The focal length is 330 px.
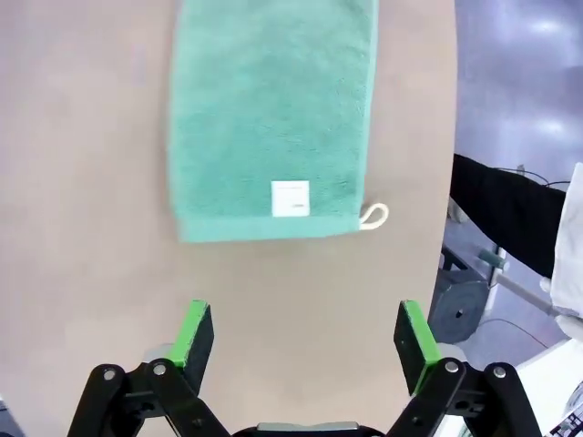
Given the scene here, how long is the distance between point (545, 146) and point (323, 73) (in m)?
1.97

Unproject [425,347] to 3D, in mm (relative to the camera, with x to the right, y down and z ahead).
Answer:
(45, 41, 100)

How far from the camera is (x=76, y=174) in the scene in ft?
0.80

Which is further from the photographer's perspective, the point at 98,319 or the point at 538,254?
the point at 538,254

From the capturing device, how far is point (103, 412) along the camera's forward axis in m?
0.07

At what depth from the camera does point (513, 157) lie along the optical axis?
146.6 cm

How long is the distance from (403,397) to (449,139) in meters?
0.37

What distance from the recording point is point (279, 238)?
291 mm

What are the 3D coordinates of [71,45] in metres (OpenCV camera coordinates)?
(-0.190, -0.155, 0.206)

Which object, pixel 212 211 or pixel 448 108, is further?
pixel 448 108

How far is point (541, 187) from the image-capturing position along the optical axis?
720 millimetres

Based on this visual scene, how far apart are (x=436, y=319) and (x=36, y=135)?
1166mm

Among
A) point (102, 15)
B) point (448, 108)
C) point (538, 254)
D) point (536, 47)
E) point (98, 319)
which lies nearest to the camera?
point (102, 15)

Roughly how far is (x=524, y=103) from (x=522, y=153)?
28.2 centimetres

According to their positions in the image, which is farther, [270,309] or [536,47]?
[536,47]

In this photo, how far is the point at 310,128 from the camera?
0.28 m

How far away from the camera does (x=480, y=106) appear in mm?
1330

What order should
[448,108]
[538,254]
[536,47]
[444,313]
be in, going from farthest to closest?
[536,47]
[444,313]
[538,254]
[448,108]

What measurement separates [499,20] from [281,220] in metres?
1.78

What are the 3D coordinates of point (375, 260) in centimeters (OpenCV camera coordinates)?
(8.8, 3.8, 34.1)

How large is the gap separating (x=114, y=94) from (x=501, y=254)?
1852 mm

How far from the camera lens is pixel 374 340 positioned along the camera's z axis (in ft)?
1.24

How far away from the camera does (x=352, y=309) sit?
0.35 metres
